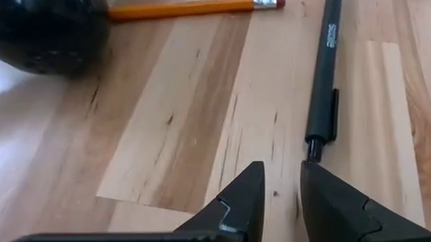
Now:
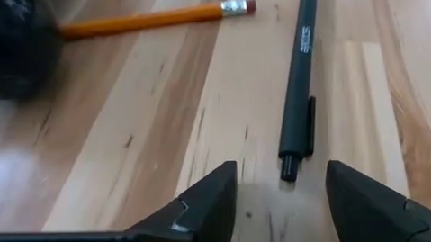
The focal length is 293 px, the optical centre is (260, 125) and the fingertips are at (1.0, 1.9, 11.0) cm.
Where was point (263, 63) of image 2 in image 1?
[291, 55]
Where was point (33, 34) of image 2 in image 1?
[90, 17]
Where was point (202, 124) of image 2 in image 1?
[235, 107]
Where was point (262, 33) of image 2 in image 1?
[289, 28]
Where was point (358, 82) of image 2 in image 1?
[377, 79]
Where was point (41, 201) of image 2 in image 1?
[95, 166]
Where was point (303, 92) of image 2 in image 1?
[328, 84]
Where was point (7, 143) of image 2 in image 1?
[61, 114]
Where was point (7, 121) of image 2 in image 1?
[60, 94]
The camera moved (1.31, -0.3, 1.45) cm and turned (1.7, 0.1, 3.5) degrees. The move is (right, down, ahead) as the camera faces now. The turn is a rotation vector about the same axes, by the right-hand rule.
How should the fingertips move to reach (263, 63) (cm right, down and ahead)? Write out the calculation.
Match in image 1: (291, 55)
Lens distortion: small
Corrected for the turn = (291, 55) rotated by (-1.7, -0.1, -3.5) degrees = (286, 62)
Parallax in x = 286 - 263 = 23 px
Pixels from centre = 286 - 260 = 26 px
Depth = (focal length × move right - pixels from centre × move ahead) / parallax = (293 × 1.31 - 26 × 1.45) / 23 = (383.83 - 37.7) / 23 = 346.13 / 23 = 15.0 cm
Right of the camera = (x - centre x) × depth / focal length = (263 - 260) × 15.0 / 293 = 0.2 cm
Down from the camera = (y - centre y) × depth / focal length = (63 - 125) × 15.0 / 293 = -3.2 cm
From the fingertips = (right, down, depth) - fingertips = (0.2, -3.2, 15.0) - (1.0, 1.9, 11.0) = (-0.8, -5.1, 4.0) cm
Between the fingers? no
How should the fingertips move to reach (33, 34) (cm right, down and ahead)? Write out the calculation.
Match in image 1: (90, 17)
Lens distortion: small
Corrected for the turn = (90, 17) rotated by (-1.7, -0.1, -3.5) degrees = (85, 37)
Parallax in x = 85 - 33 = 52 px
Pixels from centre = 85 - 260 = -175 px
Depth = (focal length × move right - pixels from centre × move ahead) / parallax = (293 × 1.31 - (-175) × 1.45) / 52 = (383.83 - (-253.75)) / 52 = 637.58 / 52 = 12.3 cm
Right of the camera ≈ -9.7 cm
Down from the camera ≈ -3.9 cm
From the fingertips = (right, down, depth) - fingertips = (-9.7, -3.9, 12.3) - (1.0, 1.9, 11.0) = (-10.7, -5.8, 1.3) cm
Between the fingers? no
